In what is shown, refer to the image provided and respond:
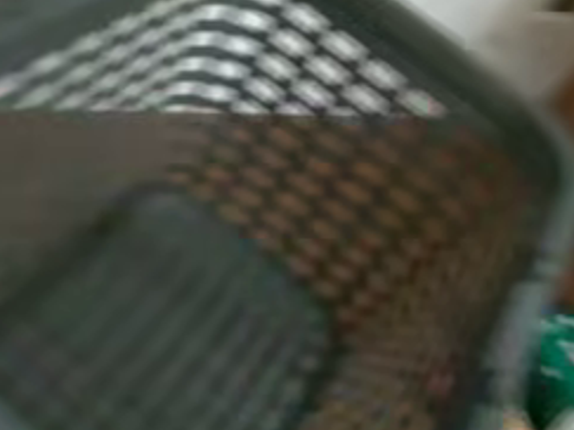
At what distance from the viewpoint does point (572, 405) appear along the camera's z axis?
690mm

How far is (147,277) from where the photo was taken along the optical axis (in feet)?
2.015

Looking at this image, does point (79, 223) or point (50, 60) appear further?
point (79, 223)

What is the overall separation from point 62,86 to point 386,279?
1.038ft

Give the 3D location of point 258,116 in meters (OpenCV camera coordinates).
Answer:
(-0.024, -0.080, 0.630)

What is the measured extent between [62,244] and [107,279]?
0.045 m

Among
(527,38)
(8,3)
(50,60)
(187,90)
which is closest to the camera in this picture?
(8,3)

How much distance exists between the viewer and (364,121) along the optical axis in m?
0.592

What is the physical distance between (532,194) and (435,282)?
10.3cm

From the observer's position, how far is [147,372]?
0.557 meters

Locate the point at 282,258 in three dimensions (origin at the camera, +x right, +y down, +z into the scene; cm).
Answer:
(-0.5, 3.9, 68.8)

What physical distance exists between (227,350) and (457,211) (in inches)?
8.12

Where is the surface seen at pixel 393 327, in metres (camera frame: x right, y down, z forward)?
(0.080, 0.086, 0.592)

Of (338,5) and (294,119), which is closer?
(338,5)

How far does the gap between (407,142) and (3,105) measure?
0.306m

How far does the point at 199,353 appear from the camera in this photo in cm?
58.9

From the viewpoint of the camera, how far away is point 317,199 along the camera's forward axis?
25.43 inches

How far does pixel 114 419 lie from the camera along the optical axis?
52.0 cm

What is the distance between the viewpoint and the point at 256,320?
636mm

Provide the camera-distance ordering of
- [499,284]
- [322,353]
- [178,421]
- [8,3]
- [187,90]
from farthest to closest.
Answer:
1. [322,353]
2. [187,90]
3. [178,421]
4. [499,284]
5. [8,3]

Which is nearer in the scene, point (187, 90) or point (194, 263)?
point (187, 90)

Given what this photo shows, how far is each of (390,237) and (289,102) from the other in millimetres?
136

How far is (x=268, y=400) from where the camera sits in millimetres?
591
